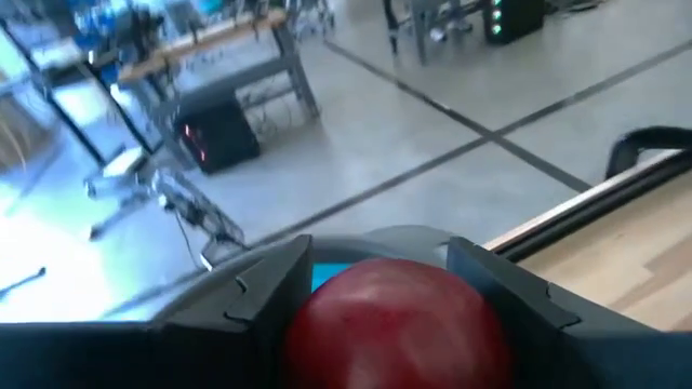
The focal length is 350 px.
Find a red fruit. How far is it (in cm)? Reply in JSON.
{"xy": [395, 329], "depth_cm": 6.7}
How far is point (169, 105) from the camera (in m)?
2.66
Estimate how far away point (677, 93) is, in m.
2.05
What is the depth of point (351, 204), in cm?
205.7
